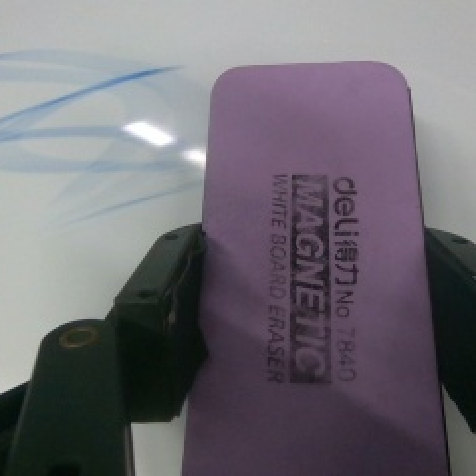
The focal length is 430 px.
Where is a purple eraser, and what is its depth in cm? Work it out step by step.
Pixel: (316, 403)
Edges: (205, 269), (425, 269)
Apparent span = 425 - 205 = 220 px
Real span ≈ 4.4 cm
Depth = focal length * real span / apparent span = 430 * 4.4 / 220 = 8.6 cm
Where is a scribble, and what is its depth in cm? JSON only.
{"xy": [131, 167], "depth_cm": 13.7}
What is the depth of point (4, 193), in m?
0.136
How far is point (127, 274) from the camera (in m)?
0.126
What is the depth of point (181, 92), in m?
0.145
